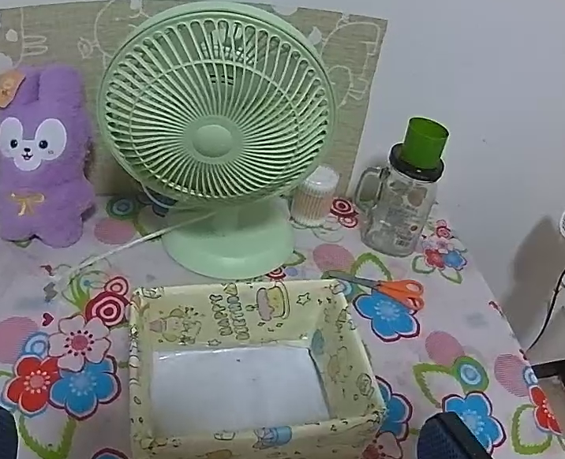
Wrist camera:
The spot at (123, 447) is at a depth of 0.391 m.
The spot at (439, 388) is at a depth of 0.501 m.
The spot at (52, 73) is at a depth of 0.523 m.
